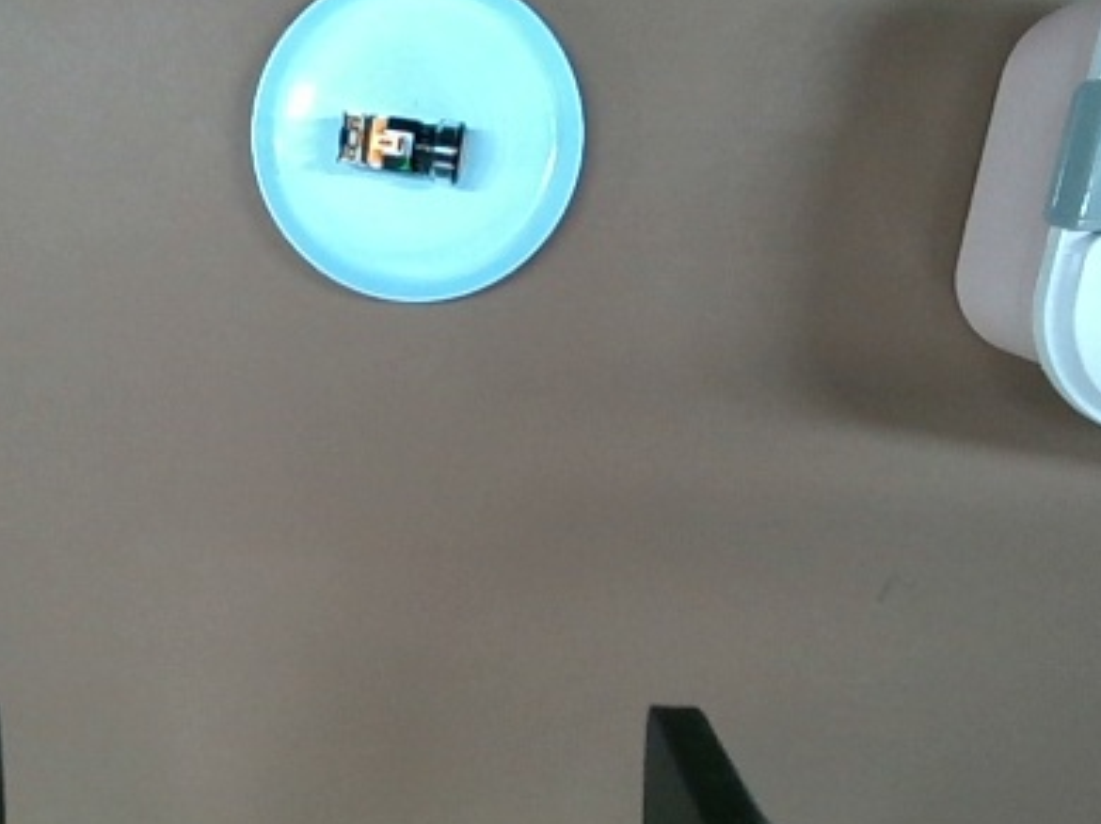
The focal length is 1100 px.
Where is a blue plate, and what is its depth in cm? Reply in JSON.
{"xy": [424, 43], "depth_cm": 61.3}
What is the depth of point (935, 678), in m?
0.676
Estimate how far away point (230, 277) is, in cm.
64.3
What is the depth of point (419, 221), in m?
0.630
